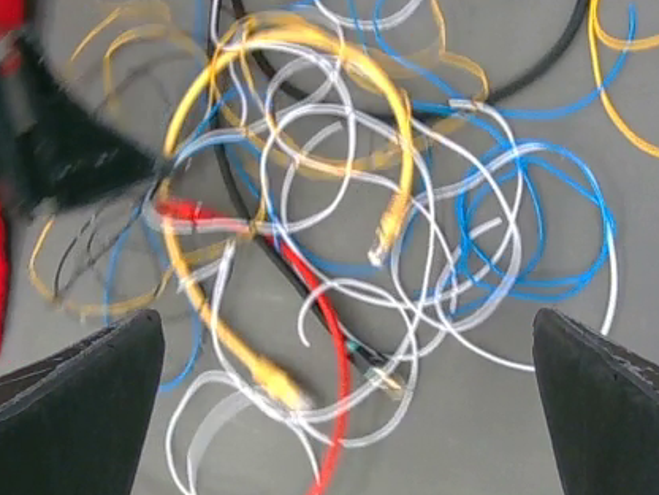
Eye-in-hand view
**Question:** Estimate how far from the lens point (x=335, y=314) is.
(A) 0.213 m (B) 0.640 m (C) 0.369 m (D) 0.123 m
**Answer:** C

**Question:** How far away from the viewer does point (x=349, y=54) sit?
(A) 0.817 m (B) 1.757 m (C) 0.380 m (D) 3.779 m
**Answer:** C

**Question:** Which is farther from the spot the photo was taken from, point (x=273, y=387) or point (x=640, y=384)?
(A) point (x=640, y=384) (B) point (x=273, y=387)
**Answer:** B

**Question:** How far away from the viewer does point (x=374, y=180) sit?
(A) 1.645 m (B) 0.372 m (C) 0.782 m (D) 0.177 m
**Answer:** B

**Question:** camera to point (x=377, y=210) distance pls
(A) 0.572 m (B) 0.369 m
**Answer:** B

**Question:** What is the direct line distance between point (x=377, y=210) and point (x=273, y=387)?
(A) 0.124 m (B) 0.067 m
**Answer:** A

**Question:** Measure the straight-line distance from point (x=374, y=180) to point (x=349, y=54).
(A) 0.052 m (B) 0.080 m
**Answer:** B

